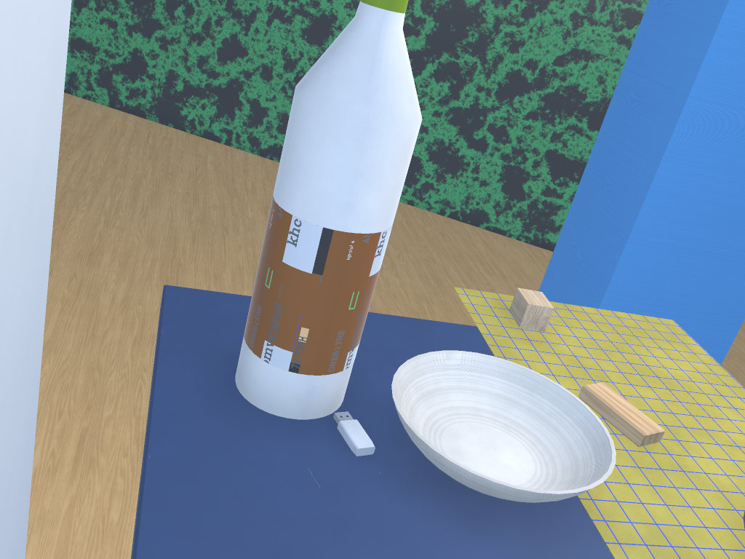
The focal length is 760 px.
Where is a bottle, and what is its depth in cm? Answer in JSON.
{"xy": [331, 217], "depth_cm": 50.3}
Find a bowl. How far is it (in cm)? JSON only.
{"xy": [501, 426], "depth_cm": 62.3}
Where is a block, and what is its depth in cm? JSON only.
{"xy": [621, 414], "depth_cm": 67.1}
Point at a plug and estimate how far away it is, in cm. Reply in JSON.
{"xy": [353, 434], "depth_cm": 55.8}
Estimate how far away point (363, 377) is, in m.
0.648
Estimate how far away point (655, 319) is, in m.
0.936
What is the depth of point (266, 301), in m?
0.543
